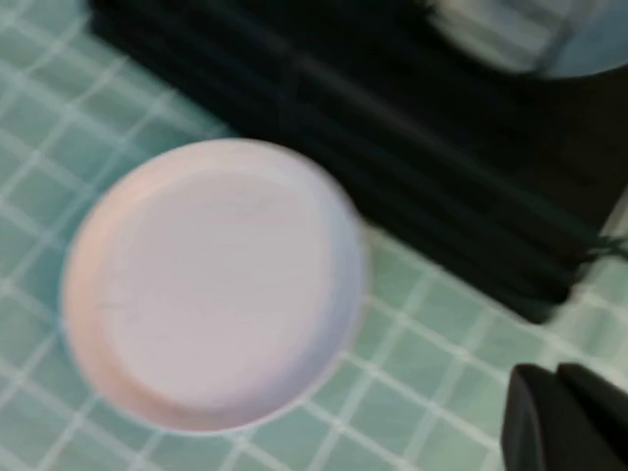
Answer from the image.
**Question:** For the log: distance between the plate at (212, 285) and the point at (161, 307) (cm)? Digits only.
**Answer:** 3.7

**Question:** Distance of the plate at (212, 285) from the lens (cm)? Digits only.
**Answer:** 41.1

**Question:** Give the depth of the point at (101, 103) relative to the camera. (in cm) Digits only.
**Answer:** 46.3

